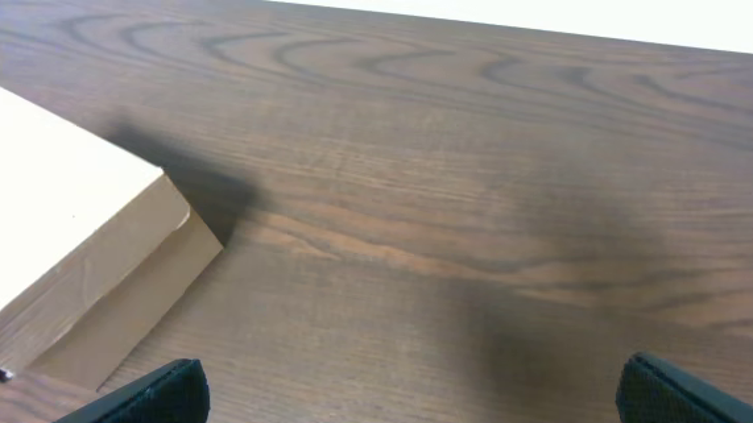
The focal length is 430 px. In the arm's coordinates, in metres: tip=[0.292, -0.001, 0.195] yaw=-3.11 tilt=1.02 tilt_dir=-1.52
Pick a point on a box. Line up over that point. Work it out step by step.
Box: pixel (104, 244)
Spot straight below the gripper: below the image
Gap right in the image ≈ -0.184 m
Gap up in the image ≈ 0.109 m
Image right, in the arm's axes = (cos(yaw), sin(yaw)) = (cos(-3.11), sin(-3.11)) = (-1.000, -0.032)
Image up, in the arm's axes = (-sin(yaw), cos(yaw)) = (0.032, -1.000)
Move = gap right × image right + gap up × image up = -0.184 × (-1.000, -0.032) + 0.109 × (0.032, -1.000) = (0.187, -0.103) m
Goal = tip + move = (0.292, -0.001) + (0.187, -0.103) = (0.479, -0.104) m
Distance to move = √(0.187² + (-0.103)²) = 0.213 m
Lined up to begin with (within 0.02 m)? 0.213 ≥ 0.02, so no
